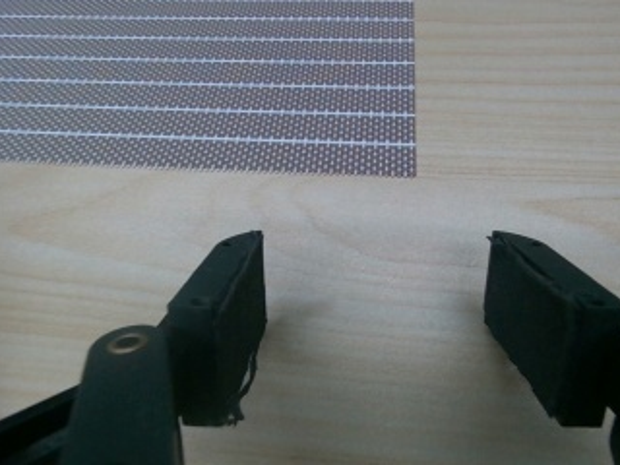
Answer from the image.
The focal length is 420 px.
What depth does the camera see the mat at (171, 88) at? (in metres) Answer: About 0.159 m
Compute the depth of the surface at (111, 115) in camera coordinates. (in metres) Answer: About 0.155 m
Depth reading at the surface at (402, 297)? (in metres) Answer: About 0.111 m
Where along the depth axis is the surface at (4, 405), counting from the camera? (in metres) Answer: About 0.110 m
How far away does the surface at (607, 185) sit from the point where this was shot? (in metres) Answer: About 0.119 m
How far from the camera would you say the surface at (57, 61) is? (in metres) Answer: About 0.173 m
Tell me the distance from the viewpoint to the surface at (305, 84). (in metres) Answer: About 0.152 m
